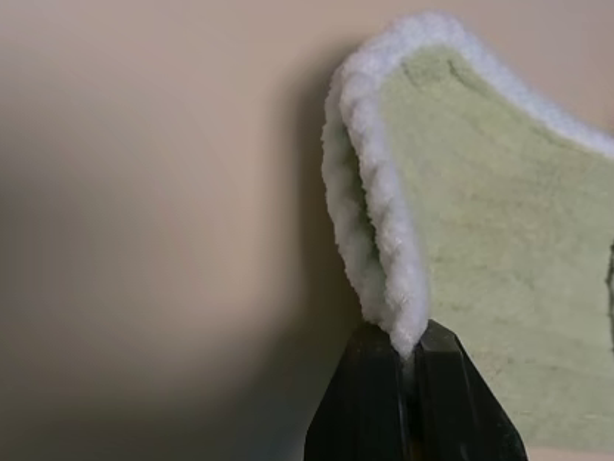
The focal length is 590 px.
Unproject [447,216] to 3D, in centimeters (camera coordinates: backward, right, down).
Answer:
(-15.2, 3.7, -0.4)

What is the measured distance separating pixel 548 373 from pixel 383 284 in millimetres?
74

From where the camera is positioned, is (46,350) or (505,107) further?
(505,107)

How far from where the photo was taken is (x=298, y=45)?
0.531 ft

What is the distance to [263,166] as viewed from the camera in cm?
14.5

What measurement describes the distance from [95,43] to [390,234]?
7.5 centimetres

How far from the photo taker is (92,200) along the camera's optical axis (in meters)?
0.119

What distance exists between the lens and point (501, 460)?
0.244 feet

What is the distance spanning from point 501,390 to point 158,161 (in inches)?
3.95

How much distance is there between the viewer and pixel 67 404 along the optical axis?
107mm

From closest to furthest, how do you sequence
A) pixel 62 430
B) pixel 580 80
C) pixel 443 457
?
pixel 443 457 < pixel 62 430 < pixel 580 80

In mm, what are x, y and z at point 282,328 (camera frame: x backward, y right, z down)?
(-137, -6, 23)

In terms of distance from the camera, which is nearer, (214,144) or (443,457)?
(443,457)

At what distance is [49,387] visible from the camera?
106 mm

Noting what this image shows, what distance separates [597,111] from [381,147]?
17.8 cm

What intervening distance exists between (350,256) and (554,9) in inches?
7.64

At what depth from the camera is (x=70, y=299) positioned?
0.112m

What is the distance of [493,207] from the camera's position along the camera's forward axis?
16.3 centimetres

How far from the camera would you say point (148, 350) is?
4.62 inches

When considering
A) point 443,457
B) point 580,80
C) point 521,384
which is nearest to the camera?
point 443,457

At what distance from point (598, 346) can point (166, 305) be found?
13.1 centimetres

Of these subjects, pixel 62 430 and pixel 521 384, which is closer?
pixel 62 430

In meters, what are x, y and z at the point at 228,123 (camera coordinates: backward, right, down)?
(-0.142, -0.019, -0.025)
